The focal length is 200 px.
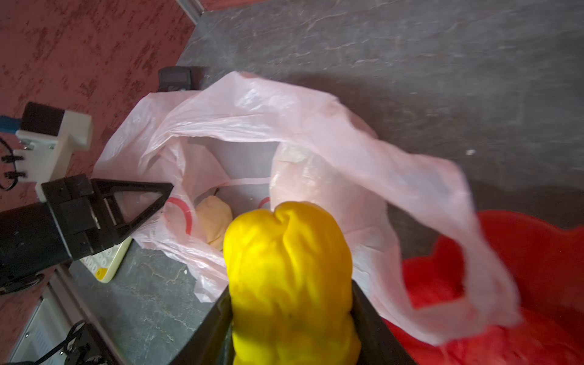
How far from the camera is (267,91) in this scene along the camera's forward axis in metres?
0.188

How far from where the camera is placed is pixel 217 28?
1.748ft

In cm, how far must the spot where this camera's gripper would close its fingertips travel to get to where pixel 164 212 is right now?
20.3

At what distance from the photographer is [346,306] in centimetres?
7.6

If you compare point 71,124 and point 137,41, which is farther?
point 137,41

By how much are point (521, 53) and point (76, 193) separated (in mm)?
480

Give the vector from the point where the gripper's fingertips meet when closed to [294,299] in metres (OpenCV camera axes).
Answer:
(0.003, -0.011, -0.023)

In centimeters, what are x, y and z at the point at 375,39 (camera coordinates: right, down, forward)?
(13.8, -20.5, 32.5)

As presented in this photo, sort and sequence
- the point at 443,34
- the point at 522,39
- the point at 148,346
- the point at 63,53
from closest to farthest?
the point at 522,39, the point at 443,34, the point at 148,346, the point at 63,53

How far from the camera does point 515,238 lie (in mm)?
166

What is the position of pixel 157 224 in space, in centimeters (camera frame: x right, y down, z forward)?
(-14.7, 4.9, 23.1)

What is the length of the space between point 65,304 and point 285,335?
628mm

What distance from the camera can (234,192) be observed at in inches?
13.55

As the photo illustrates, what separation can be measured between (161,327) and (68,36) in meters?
0.570

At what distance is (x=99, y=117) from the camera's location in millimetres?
498

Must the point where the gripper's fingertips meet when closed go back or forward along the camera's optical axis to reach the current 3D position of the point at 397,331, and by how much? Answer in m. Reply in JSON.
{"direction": "forward", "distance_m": 0.083}

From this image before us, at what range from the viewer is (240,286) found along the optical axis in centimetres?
7.7

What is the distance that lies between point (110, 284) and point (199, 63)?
492 mm

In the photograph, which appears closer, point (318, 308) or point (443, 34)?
point (318, 308)

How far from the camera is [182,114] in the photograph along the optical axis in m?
0.213

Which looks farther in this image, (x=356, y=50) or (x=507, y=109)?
(x=356, y=50)

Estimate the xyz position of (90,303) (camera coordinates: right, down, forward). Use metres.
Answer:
(-0.391, 0.233, 0.404)

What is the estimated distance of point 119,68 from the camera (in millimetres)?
510

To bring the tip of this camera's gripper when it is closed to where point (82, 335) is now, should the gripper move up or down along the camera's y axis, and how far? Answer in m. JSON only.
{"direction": "down", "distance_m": 0.217}

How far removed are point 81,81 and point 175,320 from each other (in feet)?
1.709

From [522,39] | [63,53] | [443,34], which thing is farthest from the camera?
[63,53]

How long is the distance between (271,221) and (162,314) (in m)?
0.365
